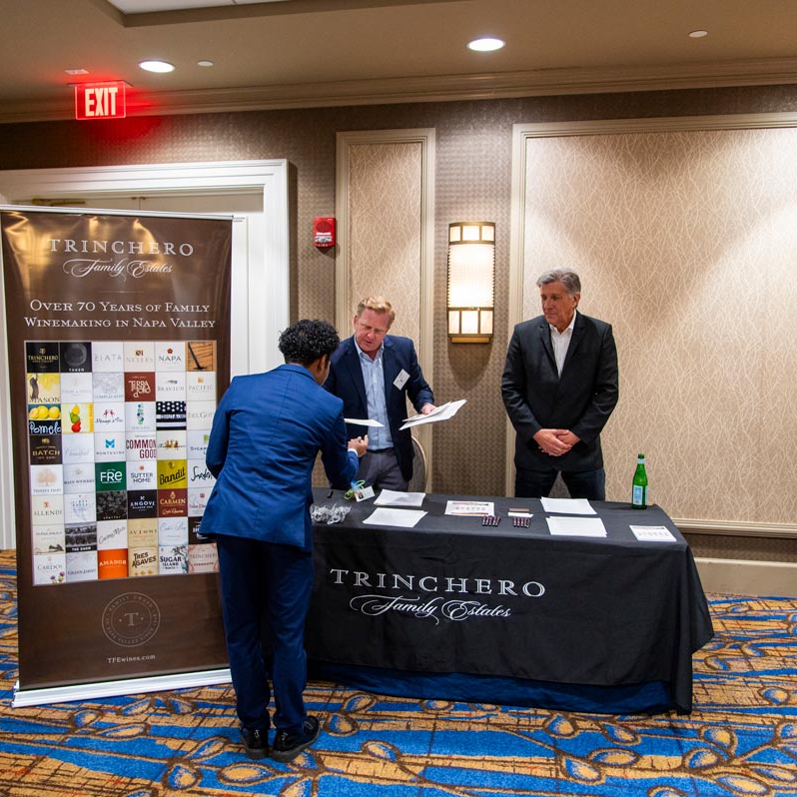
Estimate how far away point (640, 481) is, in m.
3.068
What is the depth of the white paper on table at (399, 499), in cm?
325.2
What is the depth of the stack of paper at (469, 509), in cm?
312.7
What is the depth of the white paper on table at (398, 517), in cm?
298.2
